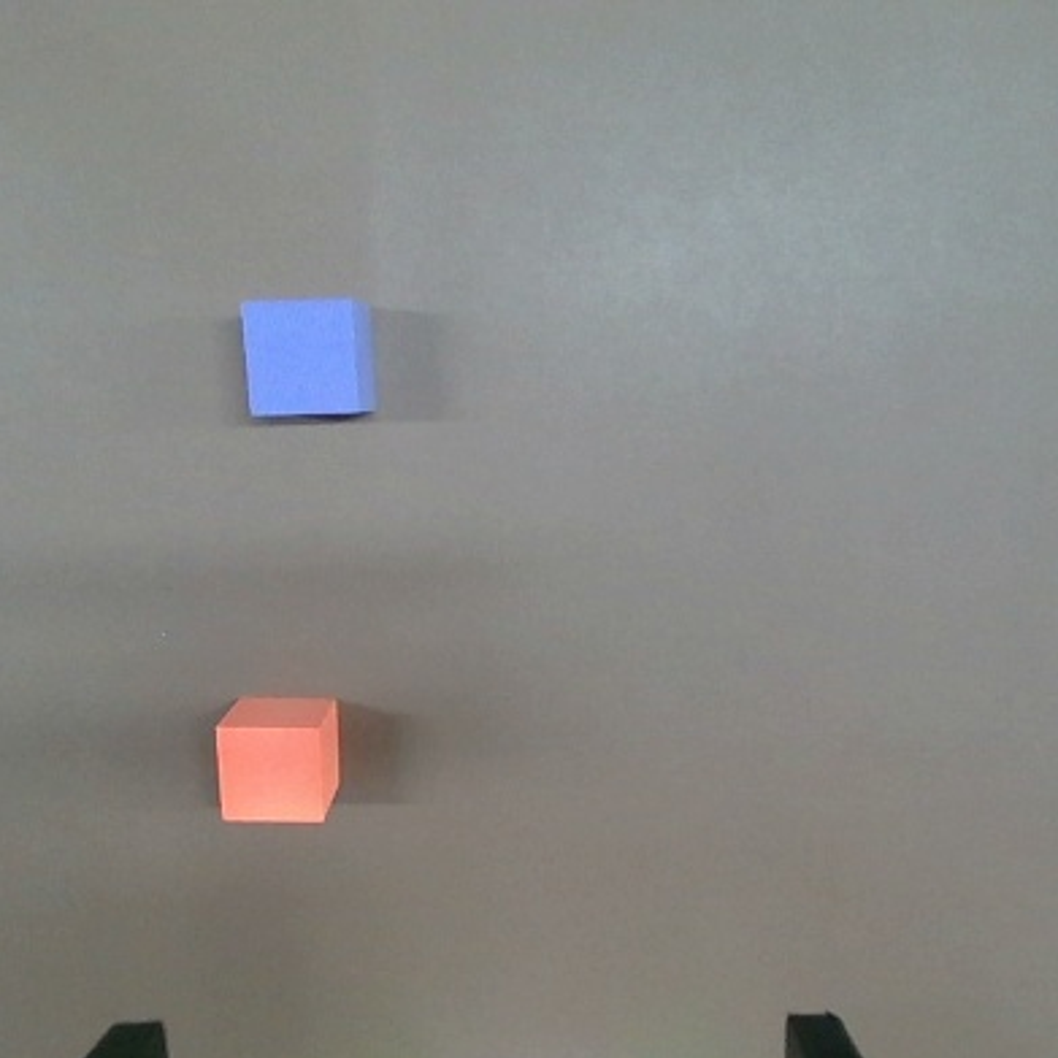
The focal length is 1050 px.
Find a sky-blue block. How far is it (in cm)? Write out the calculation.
Location: (309, 345)
Edges: (246, 360), (370, 355)
Size in pixels = √((370 − 246)² + (360 − 355)²) = 124 px
True size ≈ 6.6 cm
Depth = focal length × true size ÷ size in pixels = 1050 × 6.6 ÷ 124 = 55.9 cm
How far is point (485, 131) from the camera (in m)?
0.58
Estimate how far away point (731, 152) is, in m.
0.59
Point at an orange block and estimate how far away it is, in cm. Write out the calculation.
Location: (274, 742)
Edges: (277, 699), (277, 821)
Size in pixels = 821 − 699 = 122 px
True size ≈ 7.5 cm
Depth = focal length × true size ÷ size in pixels = 1050 × 7.5 ÷ 122 = 64.5 cm
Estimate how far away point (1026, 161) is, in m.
0.59
